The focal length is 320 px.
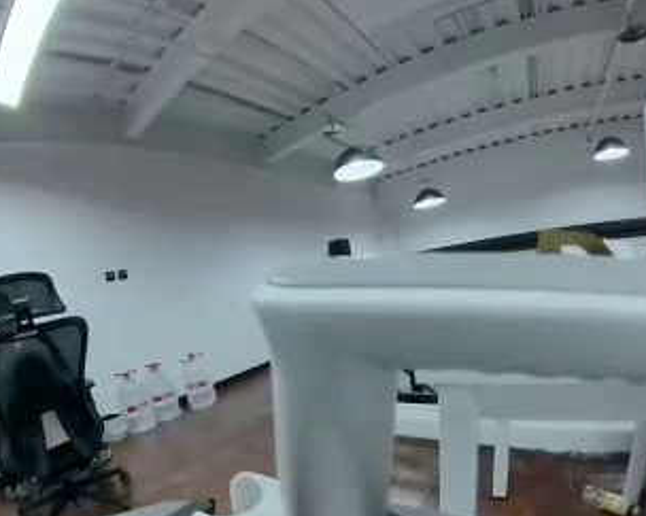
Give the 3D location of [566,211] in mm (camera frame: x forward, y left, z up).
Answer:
(4730, -3886, 932)

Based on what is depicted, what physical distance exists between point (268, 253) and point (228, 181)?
3.344ft

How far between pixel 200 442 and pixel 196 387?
2.926ft

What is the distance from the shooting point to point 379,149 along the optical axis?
547.9 centimetres

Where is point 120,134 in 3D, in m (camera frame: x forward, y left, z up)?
(2.804, 1.895, 1.287)

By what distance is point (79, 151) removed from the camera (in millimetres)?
2475

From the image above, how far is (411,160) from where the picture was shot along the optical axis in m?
5.709

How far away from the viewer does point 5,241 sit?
6.153 feet

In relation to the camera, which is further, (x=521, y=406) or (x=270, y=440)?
(x=270, y=440)

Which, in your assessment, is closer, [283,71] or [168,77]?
[168,77]

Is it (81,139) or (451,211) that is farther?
(451,211)

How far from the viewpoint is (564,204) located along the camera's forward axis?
4756mm

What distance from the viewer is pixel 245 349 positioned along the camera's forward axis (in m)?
3.592

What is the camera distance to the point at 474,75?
11.842ft

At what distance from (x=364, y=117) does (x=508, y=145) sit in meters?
2.674

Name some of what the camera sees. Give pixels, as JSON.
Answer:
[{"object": "upright dustpan handle", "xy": [330, 449]}]

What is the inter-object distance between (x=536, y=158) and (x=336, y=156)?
3.282 meters

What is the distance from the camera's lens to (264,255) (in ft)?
13.398
